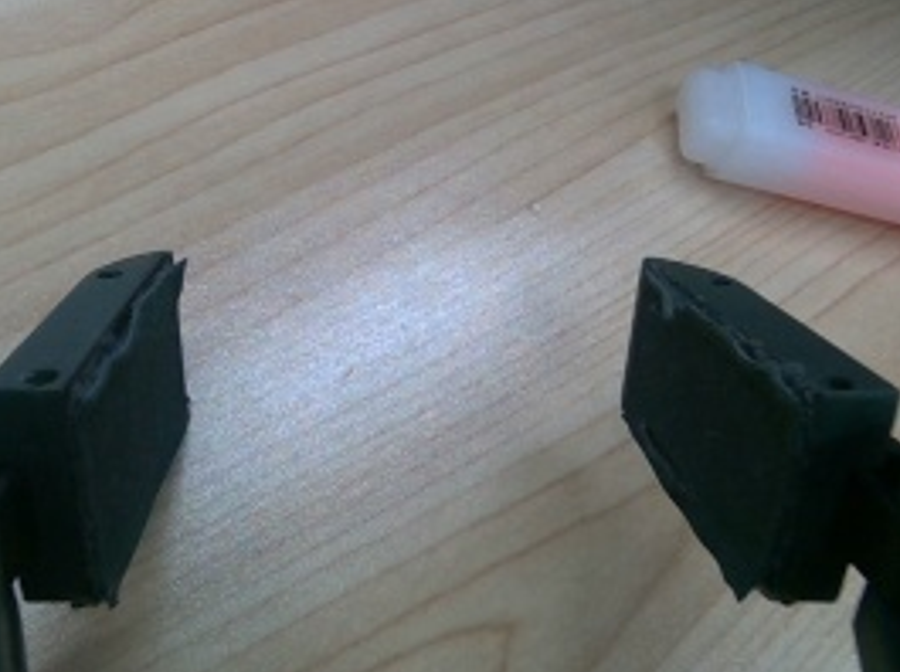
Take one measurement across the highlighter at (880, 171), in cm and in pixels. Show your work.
True span: about 2.2 cm
Opposite edges: (870, 214), (896, 108)
Apparent span = sqrt((896 - 870)^2 + (214 - 108)^2) = 109 px
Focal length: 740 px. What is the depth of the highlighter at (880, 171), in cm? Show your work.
Distance from the camera = focal length * true span / apparent span = 740 * 2.2 / 109 = 14.9 cm
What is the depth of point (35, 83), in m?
0.129
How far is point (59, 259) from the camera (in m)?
0.114
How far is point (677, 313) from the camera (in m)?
0.083
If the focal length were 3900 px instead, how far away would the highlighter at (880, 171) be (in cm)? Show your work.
Distance from the camera = focal length * true span / apparent span = 3900 * 2.2 / 109 = 78.7 cm
